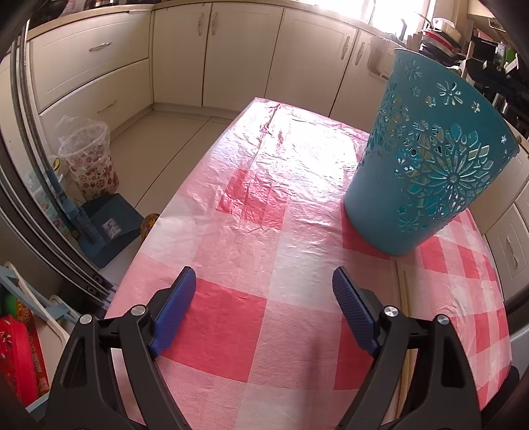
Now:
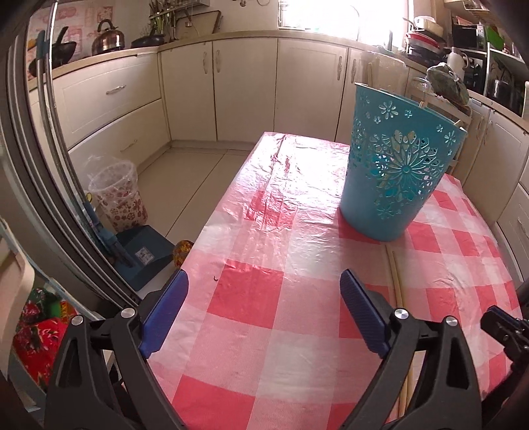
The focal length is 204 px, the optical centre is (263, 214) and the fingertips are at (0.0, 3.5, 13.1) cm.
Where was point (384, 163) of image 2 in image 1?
[427, 162]
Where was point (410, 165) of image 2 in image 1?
[459, 175]
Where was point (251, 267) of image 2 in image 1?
[220, 290]
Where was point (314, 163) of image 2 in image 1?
[314, 142]
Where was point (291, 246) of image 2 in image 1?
[279, 258]
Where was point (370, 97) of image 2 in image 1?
[425, 69]
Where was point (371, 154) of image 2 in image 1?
[411, 145]
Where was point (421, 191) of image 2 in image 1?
[459, 207]
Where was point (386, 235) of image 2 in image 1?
[398, 249]
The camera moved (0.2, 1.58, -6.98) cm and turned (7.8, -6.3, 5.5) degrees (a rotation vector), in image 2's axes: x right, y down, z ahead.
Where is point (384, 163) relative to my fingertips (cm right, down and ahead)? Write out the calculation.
Match in image 1: (427, 162)
Lens distortion: too large to triangulate
Depth by eye ~ 15.9 cm
Right of the camera ~ 11.2 cm
Down from the camera ~ -4.8 cm
From the fingertips = (right, down, depth) - fingertips = (11.2, -4.8, 15.9) - (0.0, 3.5, 13.1) = (11.2, -8.3, 2.8) cm
Is that point where the fingertips would close? no
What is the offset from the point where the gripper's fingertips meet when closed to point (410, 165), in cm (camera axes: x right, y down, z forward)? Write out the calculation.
Match in image 1: (459, 175)
Lens distortion: too large to triangulate
Depth by eye ~ 14.2 cm
Right of the camera ~ 13.0 cm
Down from the camera ~ -4.3 cm
From the fingertips = (right, down, depth) - fingertips = (13.0, -4.3, 14.2) - (0.0, 3.5, 13.1) = (13.0, -7.8, 1.1) cm
Is that point where the fingertips would close? no
